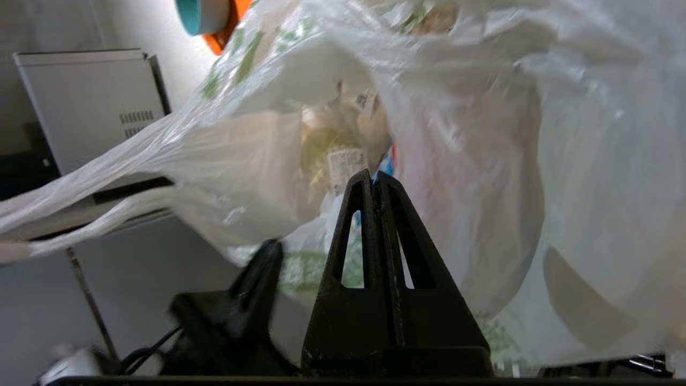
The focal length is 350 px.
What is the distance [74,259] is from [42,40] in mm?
706

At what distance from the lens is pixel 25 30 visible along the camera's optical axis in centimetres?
97.1

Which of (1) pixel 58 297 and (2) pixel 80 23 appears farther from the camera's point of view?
(2) pixel 80 23

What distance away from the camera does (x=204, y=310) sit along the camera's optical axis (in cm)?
25.6

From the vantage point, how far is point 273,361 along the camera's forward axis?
0.242 meters

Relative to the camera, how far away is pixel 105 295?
2.459 feet

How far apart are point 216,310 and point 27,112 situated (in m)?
1.147

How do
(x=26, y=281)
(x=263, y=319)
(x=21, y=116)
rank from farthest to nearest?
1. (x=21, y=116)
2. (x=26, y=281)
3. (x=263, y=319)

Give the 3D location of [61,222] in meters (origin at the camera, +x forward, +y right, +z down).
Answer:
(0.787, -0.649, 0.078)

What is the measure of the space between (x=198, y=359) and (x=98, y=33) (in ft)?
4.039

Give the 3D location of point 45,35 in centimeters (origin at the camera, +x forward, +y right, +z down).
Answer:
(100.0, -86.5, -43.9)

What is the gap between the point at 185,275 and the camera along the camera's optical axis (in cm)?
85.2

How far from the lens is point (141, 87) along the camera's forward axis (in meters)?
0.872

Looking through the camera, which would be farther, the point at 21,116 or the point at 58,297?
the point at 21,116

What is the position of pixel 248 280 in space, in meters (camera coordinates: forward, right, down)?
(0.246, -0.069, 0.065)

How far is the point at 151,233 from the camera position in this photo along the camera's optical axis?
801mm

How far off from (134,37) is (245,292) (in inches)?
40.14

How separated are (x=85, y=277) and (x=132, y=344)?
190mm

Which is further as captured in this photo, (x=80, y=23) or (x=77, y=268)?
(x=80, y=23)

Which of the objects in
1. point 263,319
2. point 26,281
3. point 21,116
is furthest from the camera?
point 21,116

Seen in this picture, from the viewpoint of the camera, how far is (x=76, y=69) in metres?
0.779

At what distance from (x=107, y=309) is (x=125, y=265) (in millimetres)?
99

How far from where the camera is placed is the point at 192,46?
67.8 centimetres
